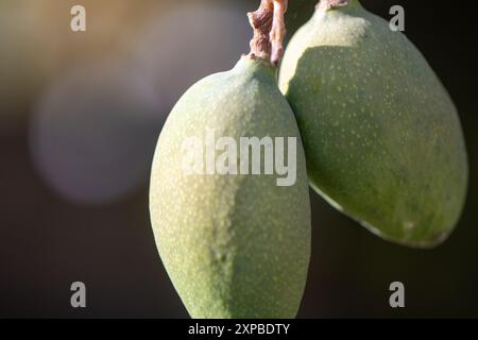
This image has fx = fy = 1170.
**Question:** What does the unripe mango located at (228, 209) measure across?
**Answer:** 6.4 cm.

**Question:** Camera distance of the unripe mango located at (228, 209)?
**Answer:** 46.4 cm.

